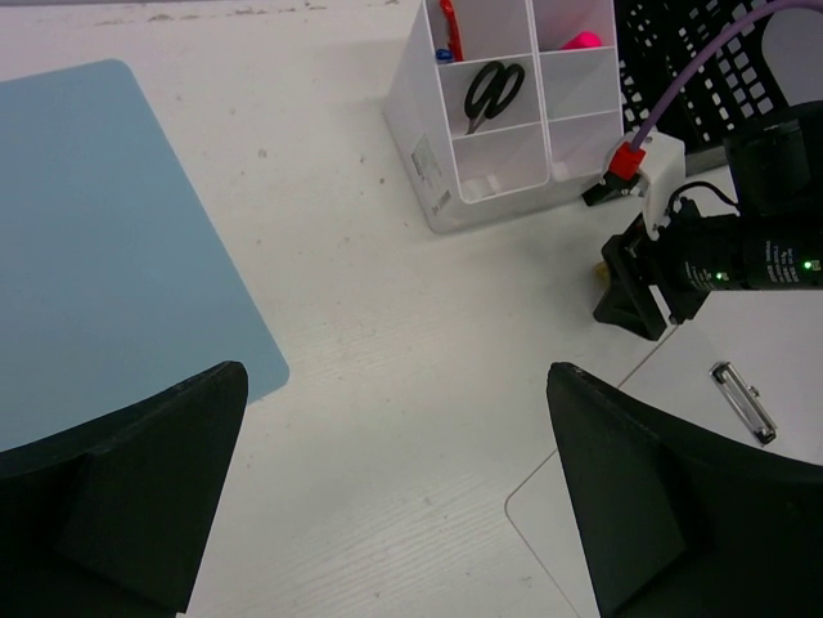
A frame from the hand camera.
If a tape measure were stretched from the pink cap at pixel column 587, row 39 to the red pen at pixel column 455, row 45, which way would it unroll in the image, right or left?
left
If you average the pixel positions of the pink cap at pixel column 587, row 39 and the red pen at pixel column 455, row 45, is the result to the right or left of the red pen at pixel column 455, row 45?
right
